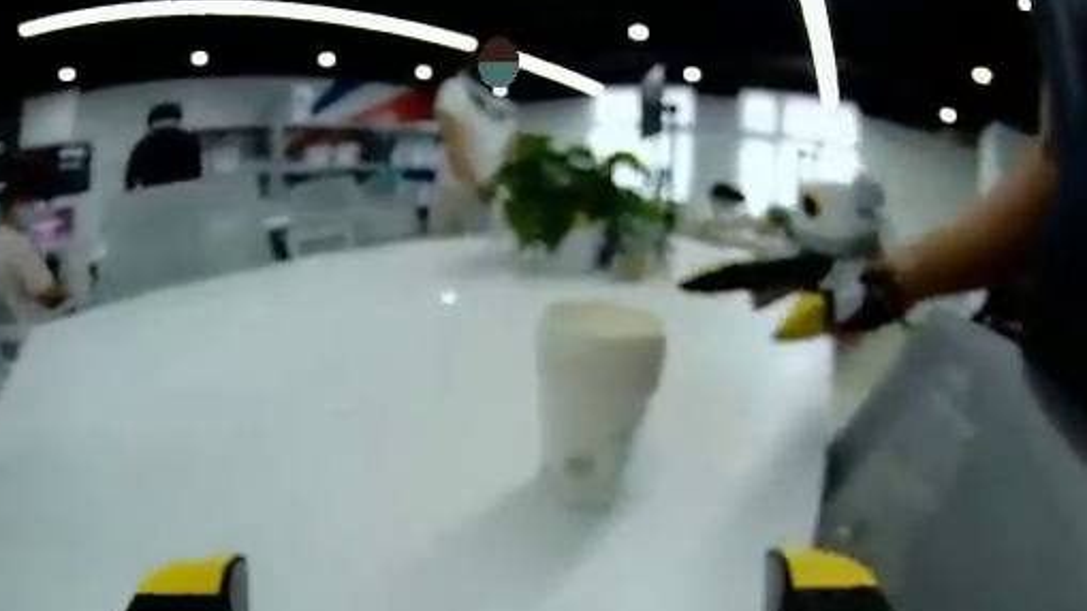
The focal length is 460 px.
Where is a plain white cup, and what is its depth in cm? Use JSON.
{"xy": [599, 347], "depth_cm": 21.6}
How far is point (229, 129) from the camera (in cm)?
401.1
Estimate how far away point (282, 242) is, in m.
2.698
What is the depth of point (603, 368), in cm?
21.5
